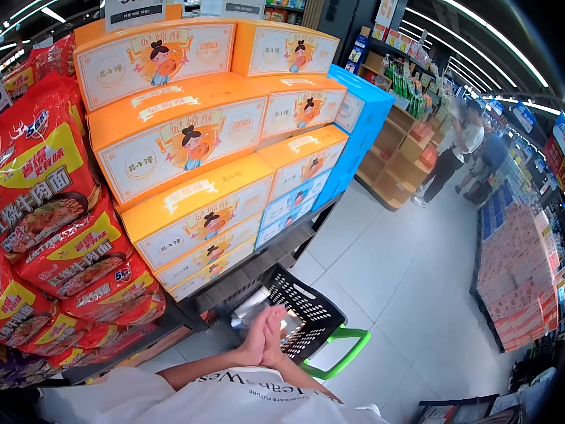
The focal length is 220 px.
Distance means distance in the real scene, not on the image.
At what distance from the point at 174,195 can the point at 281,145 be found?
24.3 cm

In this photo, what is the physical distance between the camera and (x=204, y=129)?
11.28 inches

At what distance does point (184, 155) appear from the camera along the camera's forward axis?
0.969 ft

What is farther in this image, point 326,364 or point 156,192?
point 326,364

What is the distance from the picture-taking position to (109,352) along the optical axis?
1.674 feet

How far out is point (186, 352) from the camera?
104.9cm

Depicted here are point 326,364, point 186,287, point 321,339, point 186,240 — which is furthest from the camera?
point 321,339

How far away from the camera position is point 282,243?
3.269ft

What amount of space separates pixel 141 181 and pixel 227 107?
0.166 meters

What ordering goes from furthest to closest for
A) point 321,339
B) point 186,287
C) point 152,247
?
point 321,339, point 186,287, point 152,247

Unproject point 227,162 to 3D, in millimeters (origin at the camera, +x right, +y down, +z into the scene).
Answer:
(-97, -90, 378)

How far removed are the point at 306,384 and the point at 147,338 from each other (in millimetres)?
701

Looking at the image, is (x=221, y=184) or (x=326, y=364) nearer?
(x=221, y=184)

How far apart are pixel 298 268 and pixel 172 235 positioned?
1.403m

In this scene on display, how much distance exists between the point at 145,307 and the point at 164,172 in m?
0.319

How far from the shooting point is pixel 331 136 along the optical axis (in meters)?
0.518

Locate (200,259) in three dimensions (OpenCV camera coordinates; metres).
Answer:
(-0.173, 0.101, 0.428)

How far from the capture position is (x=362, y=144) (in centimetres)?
66.8

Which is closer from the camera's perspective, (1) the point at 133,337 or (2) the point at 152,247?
(2) the point at 152,247

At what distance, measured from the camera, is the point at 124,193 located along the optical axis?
0.252 m

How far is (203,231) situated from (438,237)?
2.907 metres

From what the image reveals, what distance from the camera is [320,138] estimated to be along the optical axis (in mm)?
504

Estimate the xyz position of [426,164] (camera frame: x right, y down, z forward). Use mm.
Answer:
(1449, -485, 1782)
